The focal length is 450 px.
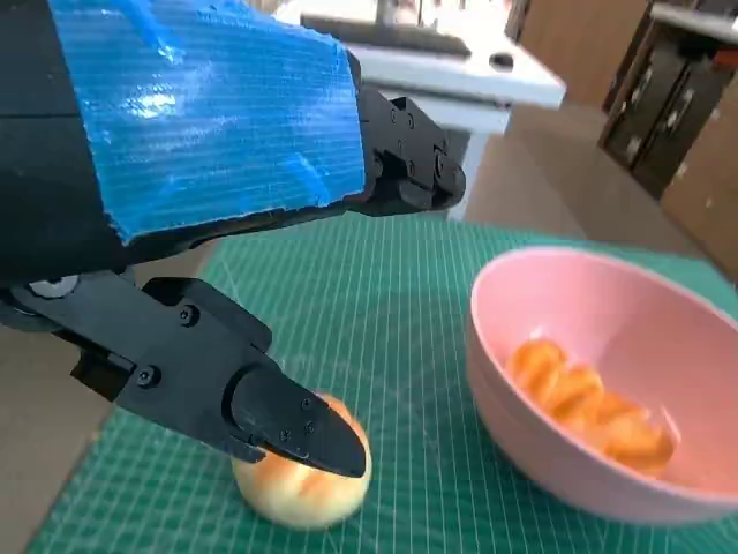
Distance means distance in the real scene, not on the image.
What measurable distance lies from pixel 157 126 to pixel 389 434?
0.276 m

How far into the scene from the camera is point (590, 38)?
3166 millimetres

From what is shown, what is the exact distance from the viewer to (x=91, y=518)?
234 millimetres

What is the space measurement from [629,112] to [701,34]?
0.540 meters

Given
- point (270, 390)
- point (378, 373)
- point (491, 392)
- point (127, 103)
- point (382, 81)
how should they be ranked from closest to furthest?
point (127, 103), point (270, 390), point (491, 392), point (378, 373), point (382, 81)

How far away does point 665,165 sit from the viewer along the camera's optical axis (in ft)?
7.979

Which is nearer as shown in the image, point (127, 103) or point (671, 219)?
point (127, 103)

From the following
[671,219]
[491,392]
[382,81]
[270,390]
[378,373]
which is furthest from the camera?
[671,219]

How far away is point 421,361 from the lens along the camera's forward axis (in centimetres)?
35.8

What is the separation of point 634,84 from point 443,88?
2493mm

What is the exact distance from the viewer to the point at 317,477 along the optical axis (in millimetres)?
220

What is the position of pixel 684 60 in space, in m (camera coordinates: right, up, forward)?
(1.709, 1.182, 2.416)

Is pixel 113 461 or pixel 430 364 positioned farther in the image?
pixel 430 364

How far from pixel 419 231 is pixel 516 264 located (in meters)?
0.196

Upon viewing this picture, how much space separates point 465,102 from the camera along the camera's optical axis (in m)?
1.046

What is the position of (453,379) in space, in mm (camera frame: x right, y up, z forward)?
(66, -76, 348)

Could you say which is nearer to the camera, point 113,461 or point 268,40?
point 268,40

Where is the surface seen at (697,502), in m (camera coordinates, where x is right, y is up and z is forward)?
(0.142, -0.096, 0.192)

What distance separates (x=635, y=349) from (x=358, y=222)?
300 mm

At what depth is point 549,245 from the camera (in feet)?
1.750

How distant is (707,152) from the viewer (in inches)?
82.79

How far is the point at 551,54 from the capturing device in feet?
11.038

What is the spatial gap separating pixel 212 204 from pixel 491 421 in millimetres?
232
